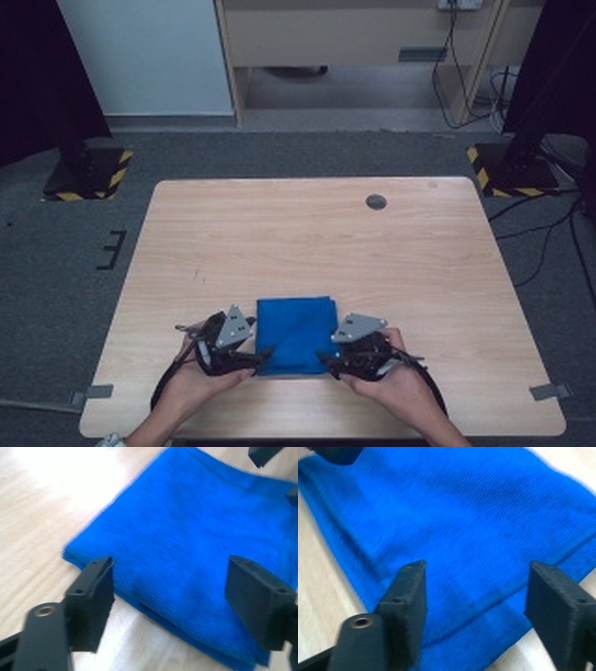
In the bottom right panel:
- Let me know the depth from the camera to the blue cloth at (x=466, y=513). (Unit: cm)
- 15.0 centimeters
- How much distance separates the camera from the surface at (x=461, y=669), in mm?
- 111 millimeters
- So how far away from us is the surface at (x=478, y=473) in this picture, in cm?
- 15.3 centimeters
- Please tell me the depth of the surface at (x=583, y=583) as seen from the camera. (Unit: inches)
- 5.6 inches
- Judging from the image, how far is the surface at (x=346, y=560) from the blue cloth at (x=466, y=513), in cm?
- 7.4 centimeters
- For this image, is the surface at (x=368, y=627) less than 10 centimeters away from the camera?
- Yep
